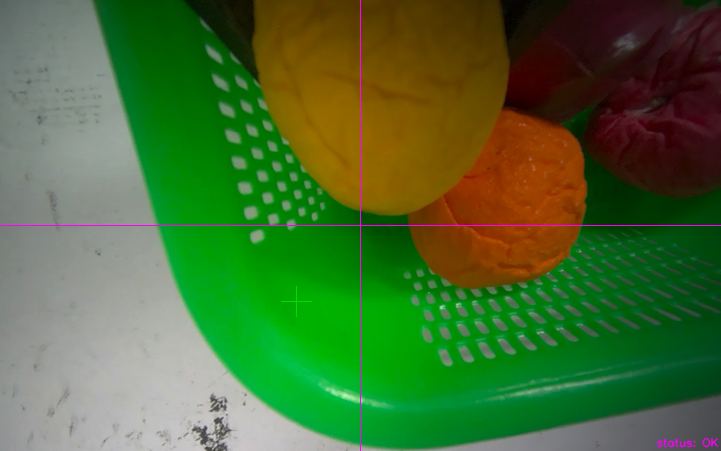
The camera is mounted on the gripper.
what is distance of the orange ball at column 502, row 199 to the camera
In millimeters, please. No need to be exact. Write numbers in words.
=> Ninety-six millimetres
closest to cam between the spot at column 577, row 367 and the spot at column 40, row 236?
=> The spot at column 577, row 367
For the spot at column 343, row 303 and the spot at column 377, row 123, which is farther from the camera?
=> The spot at column 343, row 303
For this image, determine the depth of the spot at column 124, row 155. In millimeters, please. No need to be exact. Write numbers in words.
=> One hundred seventy-three millimetres
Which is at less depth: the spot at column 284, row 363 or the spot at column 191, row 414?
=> The spot at column 284, row 363
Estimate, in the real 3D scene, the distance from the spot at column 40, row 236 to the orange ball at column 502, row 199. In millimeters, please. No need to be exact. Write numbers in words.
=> Two hundred fifty millimetres
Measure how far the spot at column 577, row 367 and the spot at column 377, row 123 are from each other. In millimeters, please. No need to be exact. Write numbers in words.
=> Ninety-one millimetres
